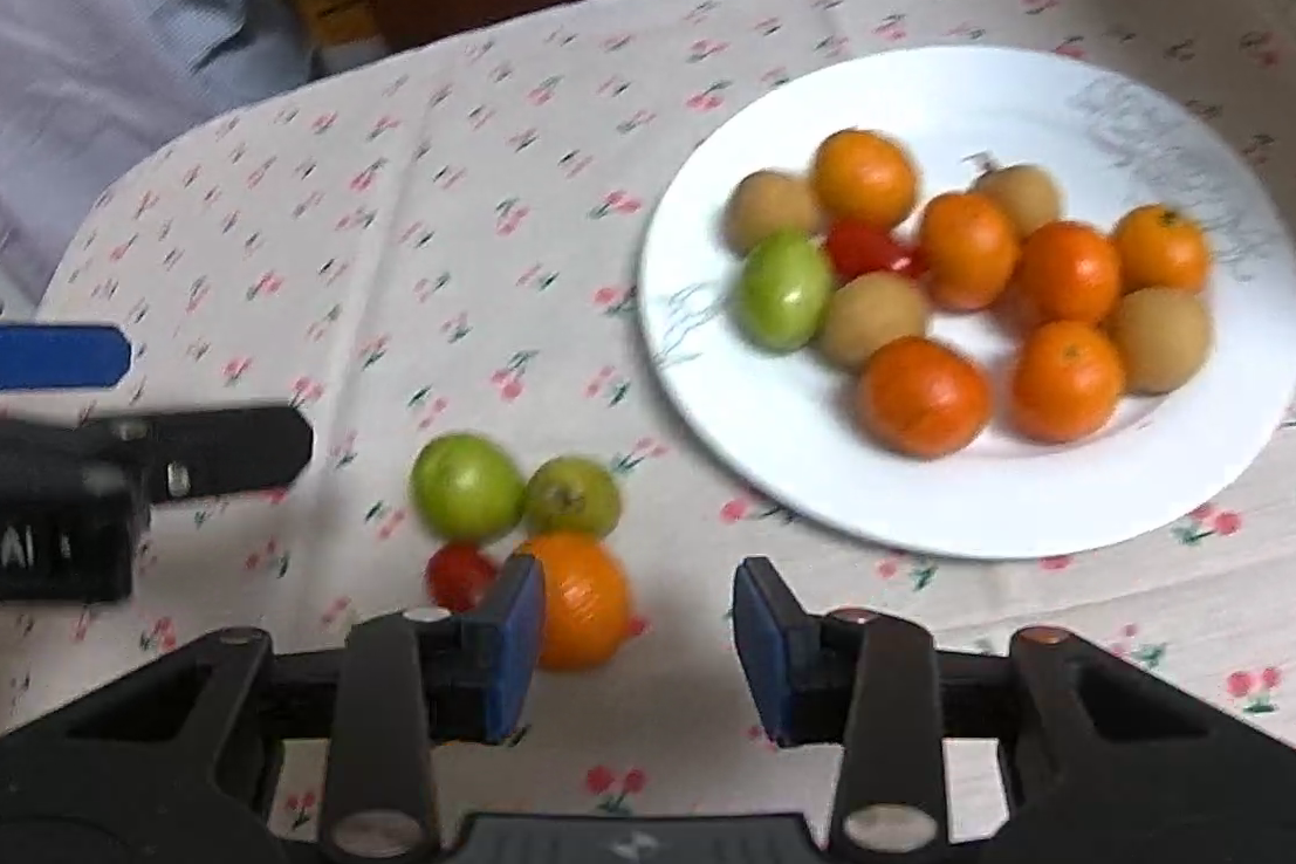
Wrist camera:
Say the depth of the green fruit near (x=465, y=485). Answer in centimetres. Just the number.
22
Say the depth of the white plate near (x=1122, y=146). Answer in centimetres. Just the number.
26
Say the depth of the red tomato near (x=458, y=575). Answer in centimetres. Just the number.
22
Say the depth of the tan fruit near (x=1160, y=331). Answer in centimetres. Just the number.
19
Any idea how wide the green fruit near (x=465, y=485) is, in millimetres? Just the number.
31
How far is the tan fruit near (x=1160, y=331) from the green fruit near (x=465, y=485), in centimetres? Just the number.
18
